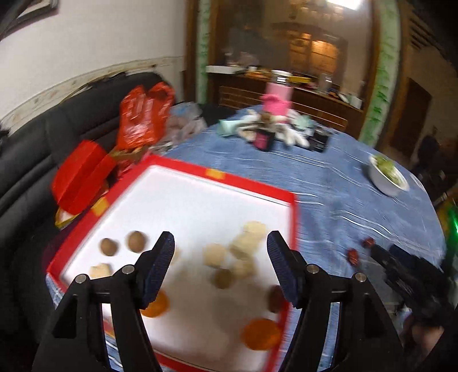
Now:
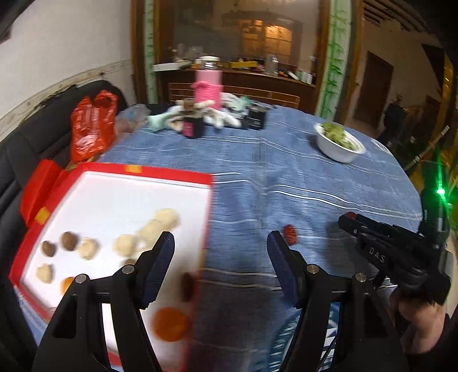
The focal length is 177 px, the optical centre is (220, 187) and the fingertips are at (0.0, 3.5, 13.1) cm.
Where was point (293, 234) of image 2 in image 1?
[356, 257]
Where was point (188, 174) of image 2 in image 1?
[272, 190]
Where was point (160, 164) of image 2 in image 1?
[239, 174]
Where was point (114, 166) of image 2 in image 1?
[192, 166]
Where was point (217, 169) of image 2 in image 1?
[294, 188]
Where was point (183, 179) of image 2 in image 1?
[267, 193]
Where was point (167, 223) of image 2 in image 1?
[257, 236]
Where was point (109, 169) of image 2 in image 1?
[185, 169]
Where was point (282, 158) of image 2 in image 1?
[344, 185]
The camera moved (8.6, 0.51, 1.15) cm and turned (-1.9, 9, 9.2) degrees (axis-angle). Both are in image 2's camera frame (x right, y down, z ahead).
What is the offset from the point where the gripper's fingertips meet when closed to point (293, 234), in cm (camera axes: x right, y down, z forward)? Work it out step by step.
Match in image 1: (356, 257)
Lens distortion: too large to triangulate
Estimated depth ≈ 20.7 cm
Right of the camera ≈ 9.4 cm
Down from the camera ≈ 6.0 cm
Offset = (right, down, depth) - fingertips = (9.4, 6.0, 20.7) - (0.0, 3.5, 13.1) = (9.4, 2.5, 7.6) cm
Between the fingers? no
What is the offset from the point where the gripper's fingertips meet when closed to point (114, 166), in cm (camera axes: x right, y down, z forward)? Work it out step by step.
Match in image 1: (192, 166)
Lens distortion: too large to triangulate
Estimated depth ≈ 26.3 cm
Right of the camera ≈ -18.1 cm
Down from the camera ≈ -3.7 cm
Offset = (right, down, depth) - fingertips = (-18.1, -3.7, 26.3) - (0.0, 3.5, 13.1) = (-18.1, -7.2, 13.2) cm
Between the fingers? no
